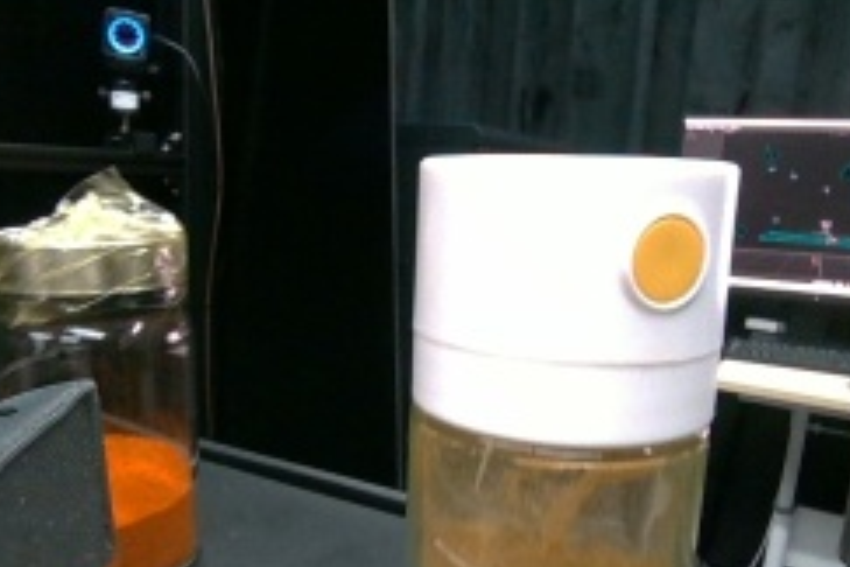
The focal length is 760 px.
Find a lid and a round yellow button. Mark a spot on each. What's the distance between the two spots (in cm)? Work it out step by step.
Lid: pixel (571, 243), depth ≈ 12.0 cm
Round yellow button: pixel (669, 253), depth ≈ 12.3 cm
Difference across the image ≈ 1.7 cm
Depth difference = 12.3 - 12.0 = 0.3 cm
Distance = sqrt(difference across the image^2 + depth difference^2) = sqrt(1.7^2 + 0.3^2) = 1.7 cm
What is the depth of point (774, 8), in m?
1.917
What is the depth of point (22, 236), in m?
0.195
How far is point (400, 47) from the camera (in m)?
2.458
